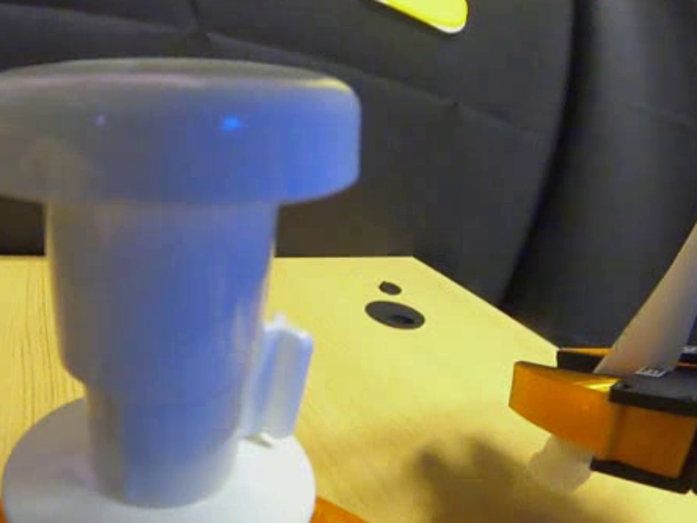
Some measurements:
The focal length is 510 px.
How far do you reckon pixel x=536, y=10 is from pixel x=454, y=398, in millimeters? 526 mm.
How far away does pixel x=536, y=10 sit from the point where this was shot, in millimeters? 544 mm.
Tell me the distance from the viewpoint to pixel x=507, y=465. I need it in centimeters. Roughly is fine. 29 cm.
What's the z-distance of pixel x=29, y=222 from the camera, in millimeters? 335 mm.
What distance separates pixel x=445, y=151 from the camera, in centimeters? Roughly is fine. 54 cm.
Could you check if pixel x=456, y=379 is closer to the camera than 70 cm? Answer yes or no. Yes.
